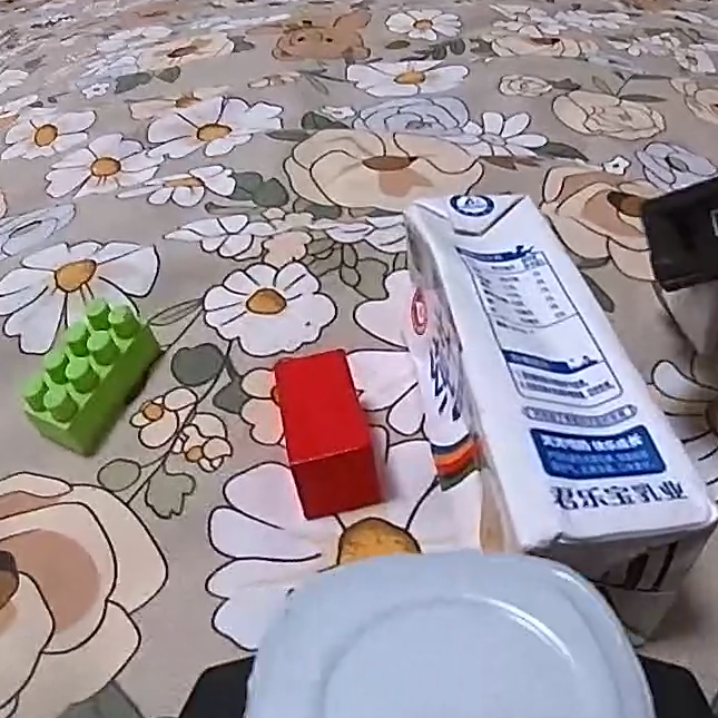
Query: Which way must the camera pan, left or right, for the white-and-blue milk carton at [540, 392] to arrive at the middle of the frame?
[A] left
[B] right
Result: [B]
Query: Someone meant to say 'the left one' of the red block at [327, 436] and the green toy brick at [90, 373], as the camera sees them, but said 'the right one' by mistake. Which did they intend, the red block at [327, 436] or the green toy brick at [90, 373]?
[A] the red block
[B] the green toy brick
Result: [B]
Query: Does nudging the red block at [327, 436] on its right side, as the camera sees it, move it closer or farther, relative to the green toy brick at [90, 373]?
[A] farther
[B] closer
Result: [B]
